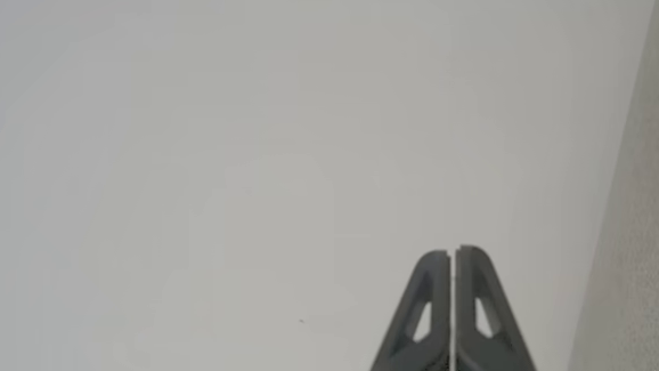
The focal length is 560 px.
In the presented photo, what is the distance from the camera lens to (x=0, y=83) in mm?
579

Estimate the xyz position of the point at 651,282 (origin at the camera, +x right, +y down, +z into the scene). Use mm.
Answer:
(192, 59, 315)

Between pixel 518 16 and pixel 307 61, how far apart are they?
0.650 ft

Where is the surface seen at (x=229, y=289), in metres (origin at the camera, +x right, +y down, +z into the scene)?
(-0.104, 0.113, 0.655)

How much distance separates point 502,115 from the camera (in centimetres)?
53.2

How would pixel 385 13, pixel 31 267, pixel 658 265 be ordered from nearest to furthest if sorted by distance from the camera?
1. pixel 658 265
2. pixel 385 13
3. pixel 31 267

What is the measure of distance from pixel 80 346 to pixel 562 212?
1.805 feet

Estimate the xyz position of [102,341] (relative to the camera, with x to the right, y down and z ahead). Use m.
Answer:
(-0.246, 0.173, 0.694)

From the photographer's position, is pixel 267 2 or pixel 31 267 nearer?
pixel 267 2

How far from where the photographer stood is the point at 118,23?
545 mm

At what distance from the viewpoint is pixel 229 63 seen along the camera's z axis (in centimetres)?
54.6

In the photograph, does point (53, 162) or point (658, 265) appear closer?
point (658, 265)

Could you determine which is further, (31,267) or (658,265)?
(31,267)

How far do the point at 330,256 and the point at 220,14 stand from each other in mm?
264

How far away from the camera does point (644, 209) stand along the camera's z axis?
331 millimetres

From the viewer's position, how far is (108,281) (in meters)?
0.66

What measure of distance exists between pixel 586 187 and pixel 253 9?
366mm

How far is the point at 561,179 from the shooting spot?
1.805 ft

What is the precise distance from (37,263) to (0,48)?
8.81 inches

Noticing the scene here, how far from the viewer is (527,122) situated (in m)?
0.53

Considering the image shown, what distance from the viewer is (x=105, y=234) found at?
638 millimetres

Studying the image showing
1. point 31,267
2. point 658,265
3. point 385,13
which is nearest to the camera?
point 658,265

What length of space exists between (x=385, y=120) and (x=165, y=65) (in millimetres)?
207
